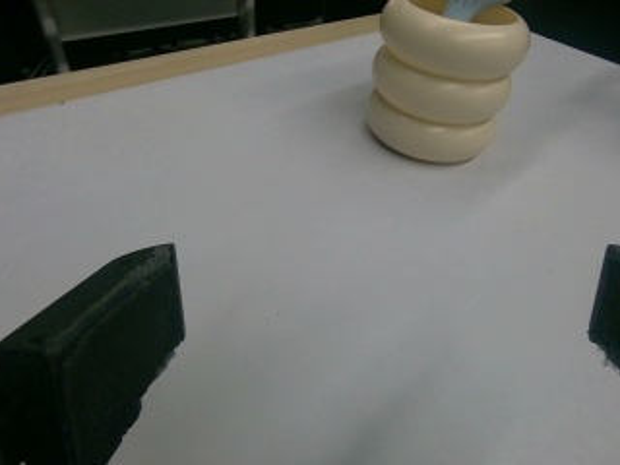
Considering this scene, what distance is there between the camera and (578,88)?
44.8cm

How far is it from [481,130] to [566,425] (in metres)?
0.20

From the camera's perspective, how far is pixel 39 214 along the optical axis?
24.6 centimetres

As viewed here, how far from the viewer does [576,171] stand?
32.4 cm

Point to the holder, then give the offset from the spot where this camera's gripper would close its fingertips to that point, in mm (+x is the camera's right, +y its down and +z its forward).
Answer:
(446, 84), offset (69, -104, 154)

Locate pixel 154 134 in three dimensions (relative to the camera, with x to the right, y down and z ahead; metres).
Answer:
(-0.111, -0.070, 0.312)

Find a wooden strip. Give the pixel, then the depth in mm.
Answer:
(132, 72), 427 mm

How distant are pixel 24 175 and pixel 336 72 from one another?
276 mm

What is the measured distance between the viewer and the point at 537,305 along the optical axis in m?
0.22

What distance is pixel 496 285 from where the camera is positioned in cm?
23.0

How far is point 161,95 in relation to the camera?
354mm

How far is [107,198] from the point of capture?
0.852 ft

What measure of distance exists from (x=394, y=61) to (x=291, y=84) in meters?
0.13

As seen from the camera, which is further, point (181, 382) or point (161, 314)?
point (181, 382)

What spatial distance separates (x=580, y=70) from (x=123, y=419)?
60.0 cm

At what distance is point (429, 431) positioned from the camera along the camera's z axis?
0.559 feet

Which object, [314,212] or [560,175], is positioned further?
[560,175]

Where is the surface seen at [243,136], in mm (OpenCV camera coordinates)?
(-49, -72, 320)

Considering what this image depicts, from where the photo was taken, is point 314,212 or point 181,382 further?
point 314,212
